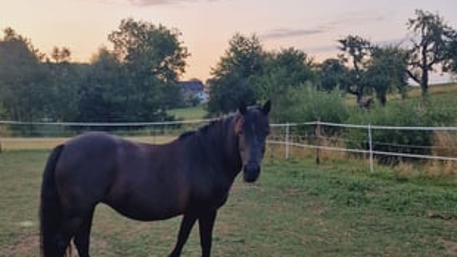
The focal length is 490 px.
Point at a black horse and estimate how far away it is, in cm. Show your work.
Location: (146, 188)
Edges: (40, 229), (267, 135)
Apparent size = √((267 − 40)² + (229 − 135)²) = 246 px
Real size ≈ 225.0 cm
Distance = focal length × real size ÷ apparent size = 490 × 225.0 ÷ 246 = 448.2 cm
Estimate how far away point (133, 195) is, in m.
4.517
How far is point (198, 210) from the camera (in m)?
4.757
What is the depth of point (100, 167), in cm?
441.5
